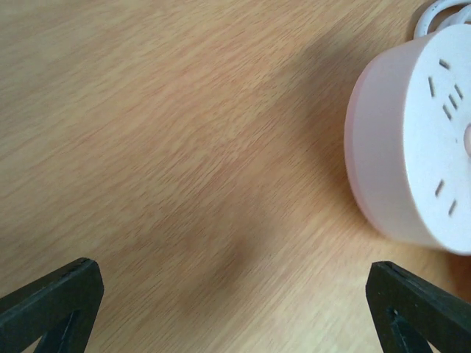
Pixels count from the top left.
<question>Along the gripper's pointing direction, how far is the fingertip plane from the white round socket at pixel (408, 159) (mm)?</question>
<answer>29 mm from the fingertips.</answer>
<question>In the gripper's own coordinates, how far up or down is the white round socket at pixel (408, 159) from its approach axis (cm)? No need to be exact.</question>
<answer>The up/down move of the end effector in its own frame that lines it up with the white round socket at pixel (408, 159) is 3 cm up.</answer>
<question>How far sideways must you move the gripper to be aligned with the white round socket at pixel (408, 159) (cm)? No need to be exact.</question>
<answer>For the white round socket at pixel (408, 159): 6 cm to the right.</answer>
